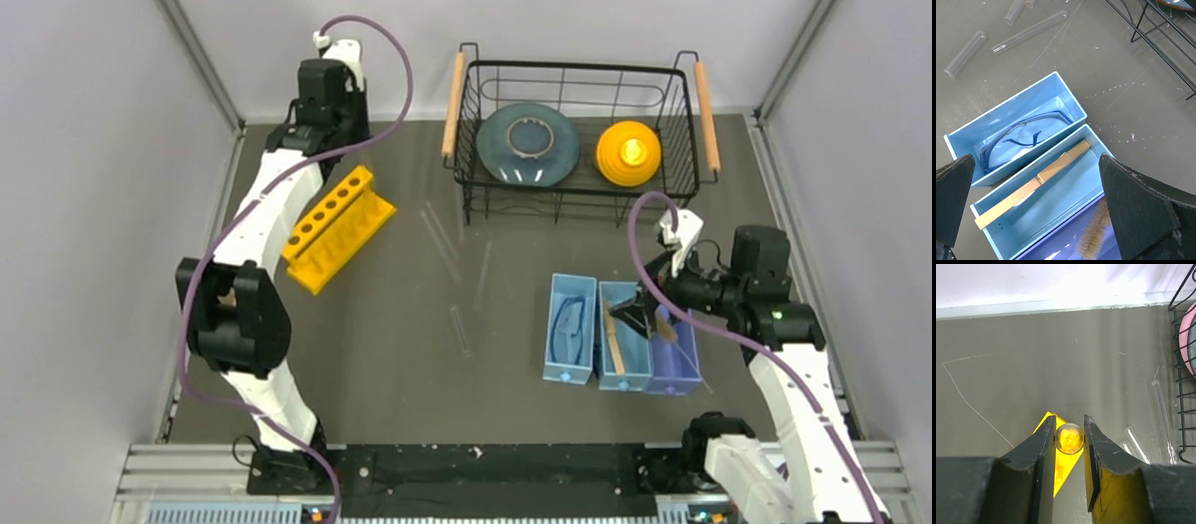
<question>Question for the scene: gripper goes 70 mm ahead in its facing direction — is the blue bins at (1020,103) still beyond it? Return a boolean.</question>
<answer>True</answer>
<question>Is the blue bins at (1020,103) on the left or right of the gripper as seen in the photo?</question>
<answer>I'd say left.</answer>
